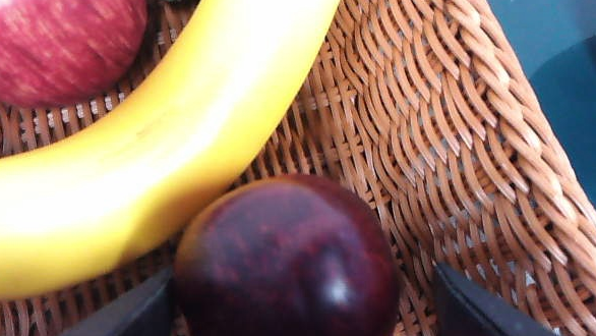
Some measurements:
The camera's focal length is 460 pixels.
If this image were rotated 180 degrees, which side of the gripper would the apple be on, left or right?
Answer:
right
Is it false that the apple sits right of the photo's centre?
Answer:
yes
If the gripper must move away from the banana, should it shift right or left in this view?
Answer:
right
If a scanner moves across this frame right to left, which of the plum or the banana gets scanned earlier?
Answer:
the plum
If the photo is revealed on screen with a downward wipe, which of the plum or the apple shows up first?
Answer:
the apple
